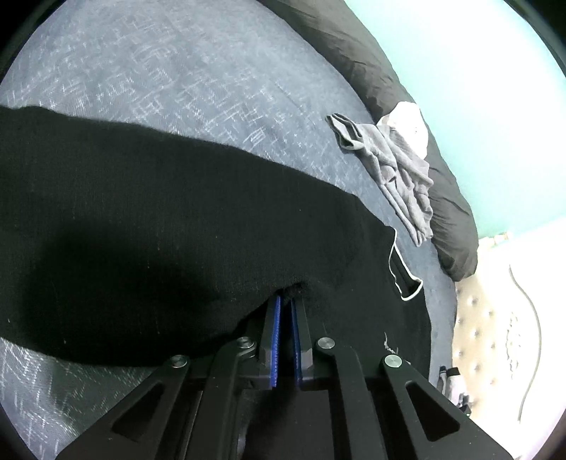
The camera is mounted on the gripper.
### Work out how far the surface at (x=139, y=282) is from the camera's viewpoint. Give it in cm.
7.3 centimetres

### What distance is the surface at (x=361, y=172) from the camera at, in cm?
32.4 centimetres

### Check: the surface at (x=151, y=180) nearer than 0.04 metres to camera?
no

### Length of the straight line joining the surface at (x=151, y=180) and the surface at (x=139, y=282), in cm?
4.6 centimetres

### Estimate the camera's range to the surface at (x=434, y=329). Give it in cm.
57.9 centimetres

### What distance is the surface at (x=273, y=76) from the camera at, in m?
0.226 metres

